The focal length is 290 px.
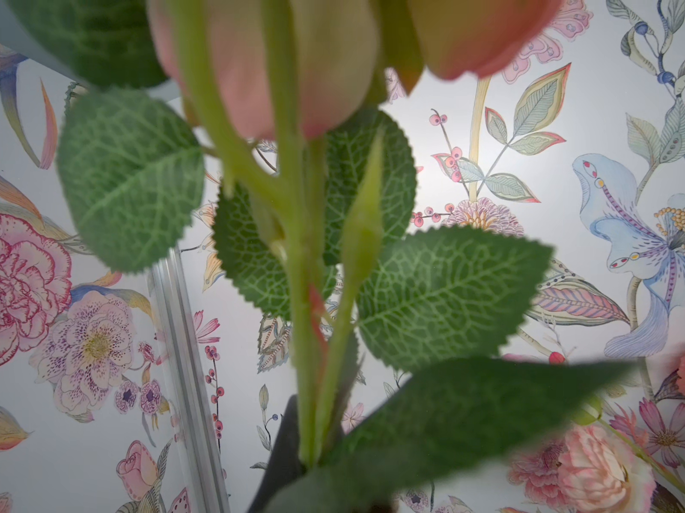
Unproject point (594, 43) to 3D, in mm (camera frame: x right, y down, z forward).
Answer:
(298, -239, 373)

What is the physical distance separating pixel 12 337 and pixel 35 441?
0.101m

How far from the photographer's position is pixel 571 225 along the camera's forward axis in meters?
0.386

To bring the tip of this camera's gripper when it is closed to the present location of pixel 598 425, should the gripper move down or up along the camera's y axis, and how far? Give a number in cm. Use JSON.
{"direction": "down", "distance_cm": 7.9}

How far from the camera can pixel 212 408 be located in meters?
0.474

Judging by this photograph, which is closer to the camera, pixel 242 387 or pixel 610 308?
pixel 610 308

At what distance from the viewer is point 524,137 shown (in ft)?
1.273

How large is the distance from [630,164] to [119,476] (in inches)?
28.03

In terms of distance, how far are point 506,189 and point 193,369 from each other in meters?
0.528

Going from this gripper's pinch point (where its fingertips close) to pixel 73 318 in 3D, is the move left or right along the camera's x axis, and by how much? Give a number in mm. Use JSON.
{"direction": "left", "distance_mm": 310}

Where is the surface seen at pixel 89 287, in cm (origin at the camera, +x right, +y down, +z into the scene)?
(-32.3, 3.7, 33.5)

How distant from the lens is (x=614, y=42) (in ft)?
1.213

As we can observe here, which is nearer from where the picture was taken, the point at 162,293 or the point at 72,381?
the point at 72,381

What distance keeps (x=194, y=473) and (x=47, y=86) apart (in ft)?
1.835

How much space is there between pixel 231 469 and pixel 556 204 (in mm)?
608

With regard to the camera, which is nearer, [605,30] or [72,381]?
[72,381]

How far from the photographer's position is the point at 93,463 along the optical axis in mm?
310

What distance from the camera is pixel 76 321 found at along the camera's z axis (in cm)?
31.5

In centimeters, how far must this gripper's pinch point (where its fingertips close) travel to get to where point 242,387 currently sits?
42.9

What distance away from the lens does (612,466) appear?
232 millimetres

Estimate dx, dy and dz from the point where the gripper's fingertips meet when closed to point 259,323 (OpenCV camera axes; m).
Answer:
(-0.125, 0.053, 0.360)

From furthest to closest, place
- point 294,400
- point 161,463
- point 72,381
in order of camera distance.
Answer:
point 161,463
point 72,381
point 294,400

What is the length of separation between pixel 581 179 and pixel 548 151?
4.9 centimetres

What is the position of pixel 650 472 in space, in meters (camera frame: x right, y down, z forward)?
(0.211, 0.140, 0.227)

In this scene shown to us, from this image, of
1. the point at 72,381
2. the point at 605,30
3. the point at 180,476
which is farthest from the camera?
the point at 180,476

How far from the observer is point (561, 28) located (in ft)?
1.234

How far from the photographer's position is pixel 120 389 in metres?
0.355
